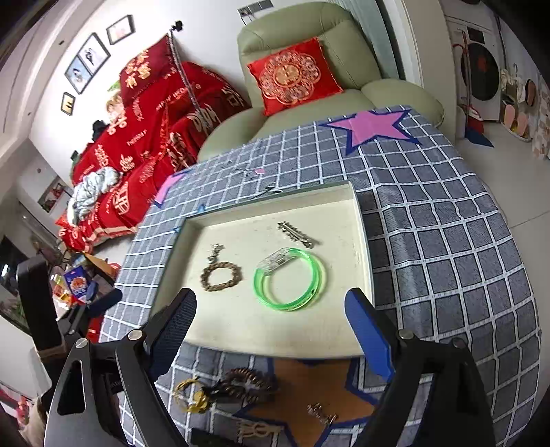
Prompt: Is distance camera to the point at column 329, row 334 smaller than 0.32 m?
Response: Yes.

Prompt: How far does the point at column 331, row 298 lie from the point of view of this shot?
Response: 0.212 m.

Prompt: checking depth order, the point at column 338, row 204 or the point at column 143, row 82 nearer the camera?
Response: The point at column 338, row 204.

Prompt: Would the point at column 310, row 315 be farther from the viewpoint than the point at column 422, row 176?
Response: No.

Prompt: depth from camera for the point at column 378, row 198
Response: 0.261 m.

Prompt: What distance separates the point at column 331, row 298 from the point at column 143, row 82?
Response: 1.939 m.

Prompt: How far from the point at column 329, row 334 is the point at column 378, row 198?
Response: 0.188 m.

